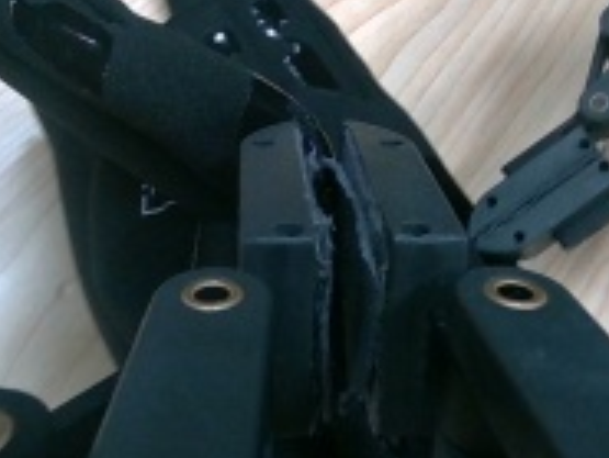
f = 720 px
The scene depth at pixel (x=564, y=265) is 225 mm.
Pixel (x=291, y=423) has a depth from the camera of 87 mm.
The scene depth at pixel (x=241, y=24) is 216 mm.
The range from the camera to pixel (x=179, y=4) is 226 mm.
The scene depth at pixel (x=528, y=294) is 79 mm.
From where the picture was taken, pixel (x=541, y=176) is about 196 mm away.
The camera's distance to pixel (x=182, y=156) comes out to 115 mm.
